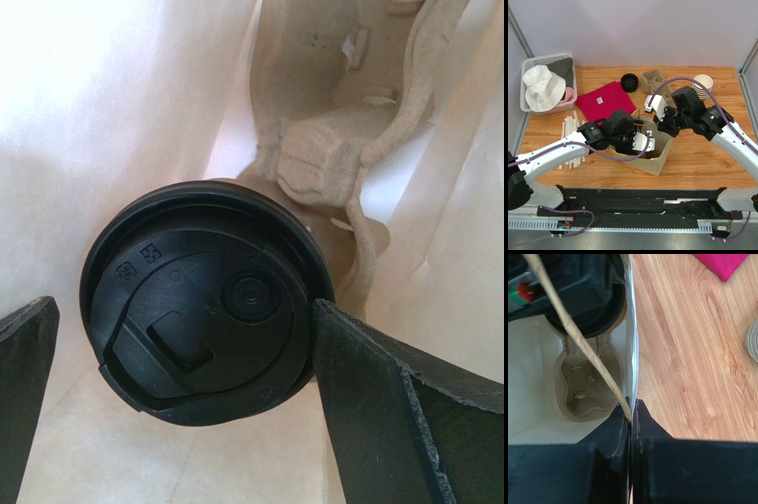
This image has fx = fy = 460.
Q1. How big is the sideways gap from the hand to the takeout coffee at x=204, y=299, and which way in cm?
A1. Right 0.7 cm.

Q2. how far away is the takeout coffee at x=204, y=299 from the camera in this shot
A. 14.7 cm
B. 31.8 cm
A2. A.

